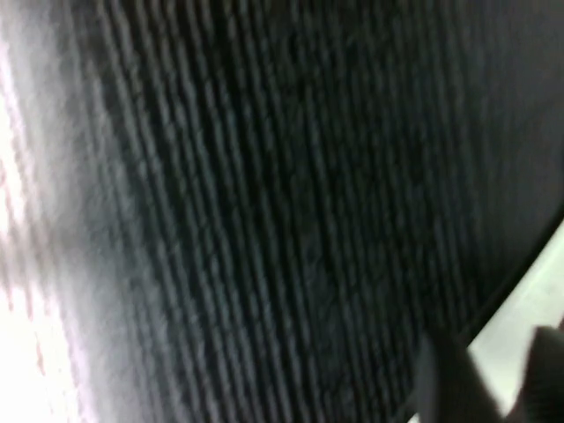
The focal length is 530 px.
From the camera, how far is pixel 186,393?
Answer:
Roughly 15.7 centimeters.
distance from camera to pixel 135,352?
Answer:
Roughly 15.5 centimeters.
What's the depth to pixel 329,26?
Answer:
Roughly 13.9 centimeters.
I need the actual distance from pixel 516,218 to pixel 329,26, not the on-screen one.
Answer:
Roughly 7.2 centimeters.
How far apart, point to point, are pixel 436,55 and pixel 529,78?
Answer:
Roughly 2.5 centimeters.
Let me know the depth of pixel 388,62.
Answer:
Roughly 14.0 centimeters.
